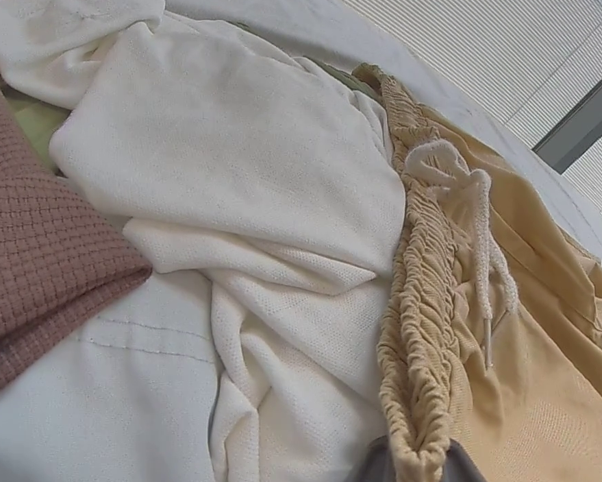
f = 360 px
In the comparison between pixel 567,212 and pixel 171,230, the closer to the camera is pixel 171,230.
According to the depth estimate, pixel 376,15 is 96.5 centimetres from the camera.
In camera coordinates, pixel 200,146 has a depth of 11.7 centimetres.
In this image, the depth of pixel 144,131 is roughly 11.4 centimetres.
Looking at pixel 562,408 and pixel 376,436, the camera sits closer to pixel 376,436.
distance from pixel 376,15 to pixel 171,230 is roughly 113.1 centimetres
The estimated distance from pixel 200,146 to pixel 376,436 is 10.1 centimetres.
